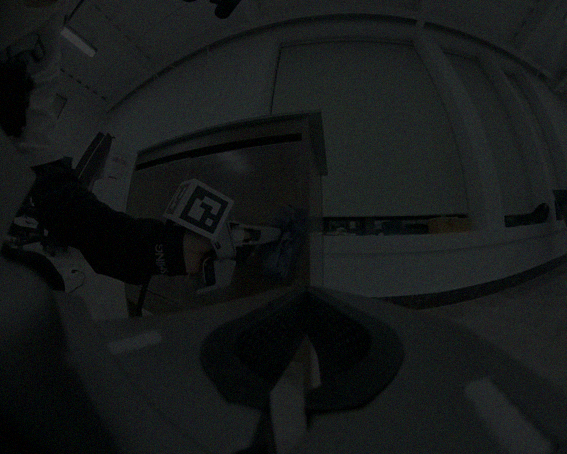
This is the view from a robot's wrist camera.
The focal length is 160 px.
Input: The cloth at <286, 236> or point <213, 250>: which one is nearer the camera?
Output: point <213, 250>
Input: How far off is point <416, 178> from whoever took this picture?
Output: 86.3 centimetres
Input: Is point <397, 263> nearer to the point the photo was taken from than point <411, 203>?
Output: yep
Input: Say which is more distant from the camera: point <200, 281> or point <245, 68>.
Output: point <245, 68>
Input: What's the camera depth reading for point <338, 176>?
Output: 103.4 centimetres
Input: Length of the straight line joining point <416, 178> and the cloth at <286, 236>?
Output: 108.8 centimetres
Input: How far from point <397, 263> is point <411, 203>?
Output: 44.2 centimetres
